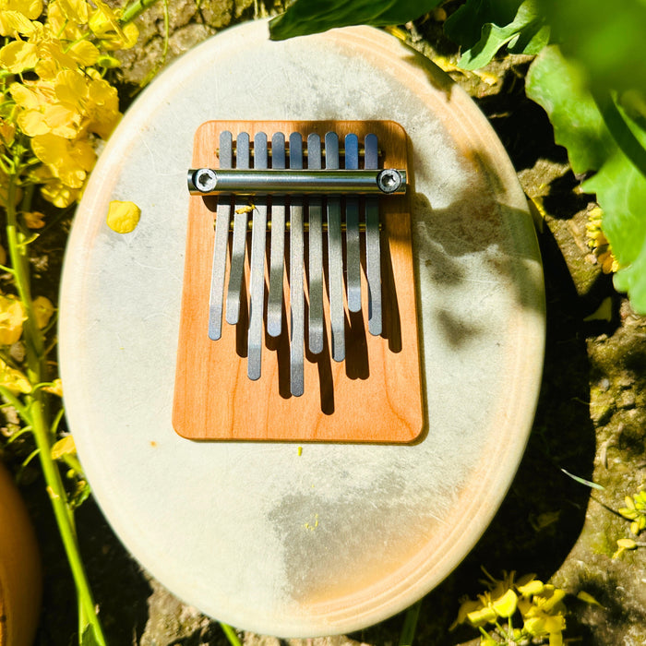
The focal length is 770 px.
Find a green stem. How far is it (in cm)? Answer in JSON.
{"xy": [40, 413], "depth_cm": 37.6}
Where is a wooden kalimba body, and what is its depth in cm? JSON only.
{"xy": [299, 285], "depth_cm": 31.3}
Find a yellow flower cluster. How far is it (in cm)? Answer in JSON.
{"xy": [514, 602], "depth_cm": 36.5}
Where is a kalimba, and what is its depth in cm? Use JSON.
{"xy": [354, 418], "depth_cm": 31.7}
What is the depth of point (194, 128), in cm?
34.2
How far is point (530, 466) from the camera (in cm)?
44.2
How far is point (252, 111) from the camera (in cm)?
34.3
